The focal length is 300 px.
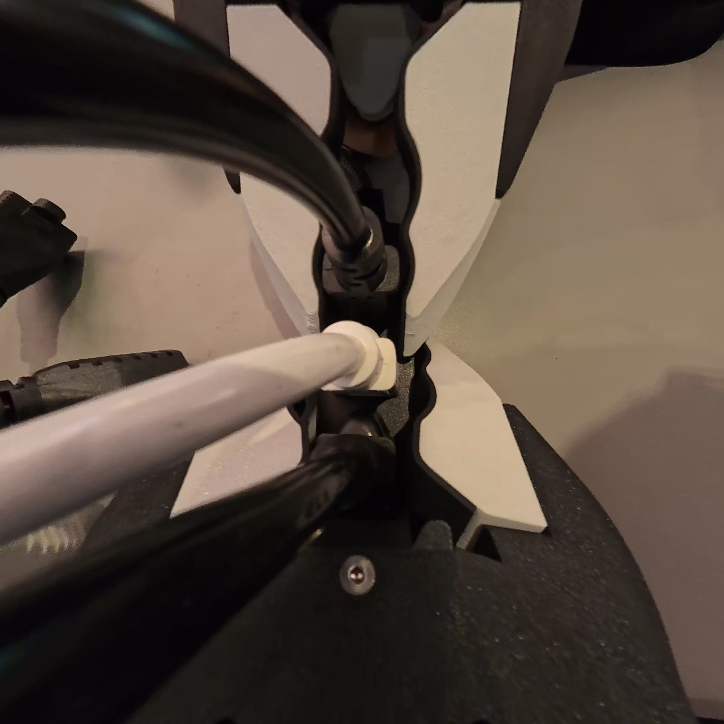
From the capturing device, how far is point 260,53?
0.253ft

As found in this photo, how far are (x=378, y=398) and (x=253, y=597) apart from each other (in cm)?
8.2

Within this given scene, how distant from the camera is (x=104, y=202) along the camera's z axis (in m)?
0.164

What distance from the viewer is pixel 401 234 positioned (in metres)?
0.094

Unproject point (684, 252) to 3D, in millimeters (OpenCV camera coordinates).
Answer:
(163, -55, 153)

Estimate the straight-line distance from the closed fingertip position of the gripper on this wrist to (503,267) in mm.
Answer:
83

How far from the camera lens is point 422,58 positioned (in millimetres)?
75

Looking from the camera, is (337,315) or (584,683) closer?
(584,683)

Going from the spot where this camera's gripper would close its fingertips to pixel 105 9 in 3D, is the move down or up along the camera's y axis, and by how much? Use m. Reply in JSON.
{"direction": "up", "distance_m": 0.020}

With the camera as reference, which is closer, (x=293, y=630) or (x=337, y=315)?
(x=293, y=630)

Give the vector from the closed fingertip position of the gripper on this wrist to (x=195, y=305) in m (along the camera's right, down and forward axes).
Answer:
(-0.082, -0.020, 0.007)

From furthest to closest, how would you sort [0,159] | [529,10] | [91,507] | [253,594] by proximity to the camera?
[0,159]
[91,507]
[529,10]
[253,594]

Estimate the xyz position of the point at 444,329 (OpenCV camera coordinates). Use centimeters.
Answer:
(4.0, -1.6, 14.7)

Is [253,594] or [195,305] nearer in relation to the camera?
[253,594]

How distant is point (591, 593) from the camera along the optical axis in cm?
5.1

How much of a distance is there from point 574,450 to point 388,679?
0.132 metres

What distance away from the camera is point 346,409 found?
0.116 metres

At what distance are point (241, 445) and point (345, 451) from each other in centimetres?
2.6

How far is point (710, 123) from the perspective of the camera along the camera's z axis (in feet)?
0.552

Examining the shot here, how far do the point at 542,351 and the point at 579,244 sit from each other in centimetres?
6.2

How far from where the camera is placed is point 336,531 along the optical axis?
0.422ft

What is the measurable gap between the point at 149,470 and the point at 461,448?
66mm

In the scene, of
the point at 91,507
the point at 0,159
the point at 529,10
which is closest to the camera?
the point at 529,10

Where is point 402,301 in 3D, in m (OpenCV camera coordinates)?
(0.013, -0.019, 0.096)

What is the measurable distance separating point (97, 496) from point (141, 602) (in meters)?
0.022

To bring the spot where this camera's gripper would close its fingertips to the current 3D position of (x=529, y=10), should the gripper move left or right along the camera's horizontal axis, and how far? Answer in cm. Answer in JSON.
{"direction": "right", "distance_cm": 4.0}

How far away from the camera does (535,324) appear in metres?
0.147
